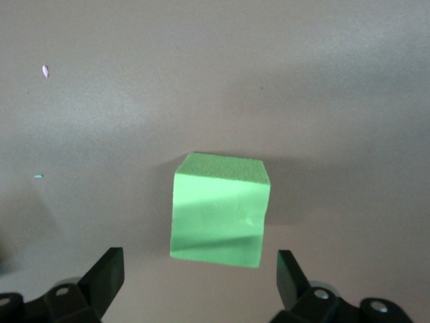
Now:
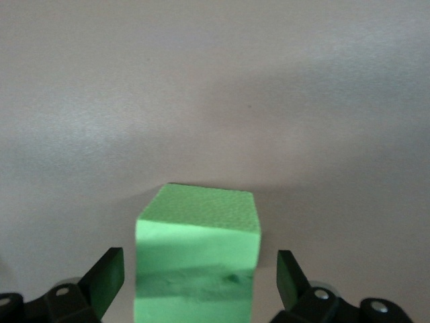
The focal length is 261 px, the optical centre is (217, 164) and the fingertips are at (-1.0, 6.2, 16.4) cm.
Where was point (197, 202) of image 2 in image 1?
[218, 164]
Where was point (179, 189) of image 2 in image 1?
[202, 156]
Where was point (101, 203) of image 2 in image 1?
[135, 168]
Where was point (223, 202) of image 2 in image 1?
[239, 165]
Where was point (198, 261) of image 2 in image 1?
[221, 208]
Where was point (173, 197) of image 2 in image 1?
[198, 161]
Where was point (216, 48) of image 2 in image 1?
[235, 39]
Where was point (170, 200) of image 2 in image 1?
[197, 163]
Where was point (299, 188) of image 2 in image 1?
[303, 158]
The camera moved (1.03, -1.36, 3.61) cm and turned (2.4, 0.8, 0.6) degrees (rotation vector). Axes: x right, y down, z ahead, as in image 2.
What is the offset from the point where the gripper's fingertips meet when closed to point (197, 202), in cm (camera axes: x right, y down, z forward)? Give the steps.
In image 1: (218, 164)
Lens distortion: small
Without the rotation = (218, 164) rotated by (-2.4, -0.8, -0.6) degrees = (214, 175)
Shift in y = 175 - 202 = -27 px
Pixels from centre = 175 - 164 = 11 px
Depth = (focal length · move down - pixels from centre · move ahead) / shift = (261 · (-1.36) - 11 · 3.61) / (-27) = (-354.96 - 39.71) / (-27) = -394.67 / (-27) = 14.6 cm
Right of the camera = (x - centre x) · depth / focal length = (197 - 217) · 14.6 / 261 = -1.1 cm
Down from the camera = (y - centre y) · depth / focal length = (202 - 164) · 14.6 / 261 = 2.1 cm
From the fingertips = (right, down, depth) - fingertips = (-1.1, 2.1, 14.6) - (-1.0, 6.2, 16.4) = (-0.1, -4.1, -1.8) cm
Between the fingers? no
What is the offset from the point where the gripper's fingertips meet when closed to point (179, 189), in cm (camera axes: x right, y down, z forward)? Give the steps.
In image 1: (202, 156)
Lens distortion: small
Without the rotation = (202, 156) rotated by (-2.4, -0.8, -0.6) degrees = (198, 167)
Shift in y = 167 - 189 = -22 px
Pixels from centre = 167 - 164 = 3 px
Depth = (focal length · move down - pixels from centre · move ahead) / shift = (261 · (-1.36) - 3 · 3.61) / (-22) = (-354.96 - 10.83) / (-22) = -365.79 / (-22) = 16.6 cm
Right of the camera = (x - centre x) · depth / focal length = (179 - 217) · 16.6 / 261 = -2.4 cm
Down from the camera = (y - centre y) · depth / focal length = (189 - 164) · 16.6 / 261 = 1.6 cm
From the fingertips = (right, down, depth) - fingertips = (-2.4, 1.6, 16.6) - (-1.0, 6.2, 16.4) = (-1.4, -4.6, 0.2) cm
Between the fingers? no
